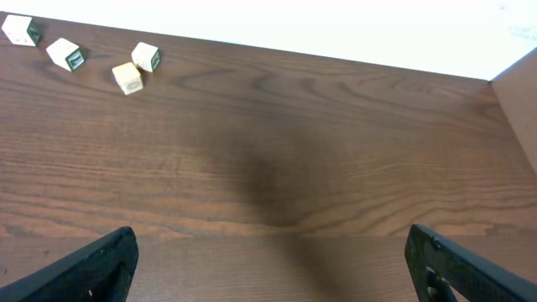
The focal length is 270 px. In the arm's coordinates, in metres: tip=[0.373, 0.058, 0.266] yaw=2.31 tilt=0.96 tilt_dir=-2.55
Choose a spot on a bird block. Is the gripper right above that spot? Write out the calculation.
Bird block: at (126, 72)
Spot straight below the gripper: (221, 287)
Error right in the picture ≈ -0.170 m
Error up in the picture ≈ 0.285 m
Picture right, in the arm's axes = (cos(yaw), sin(yaw)) = (cos(2.31), sin(2.31)) = (-0.674, 0.739)
Picture up, in the arm's axes = (-sin(yaw), cos(yaw)) = (-0.739, -0.674)
Move = error right × picture right + error up × picture up = -0.170 × (-0.674, 0.739) + 0.285 × (-0.739, -0.674) = (-0.096, -0.318) m
Target = tip + move = (0.373, 0.058) + (-0.096, -0.318) = (0.277, -0.260) m
Distance to move = √((-0.096)² + (-0.318)²) = 0.332 m
Lined up (within 0.02 m)? 0.332 ≥ 0.02, so no
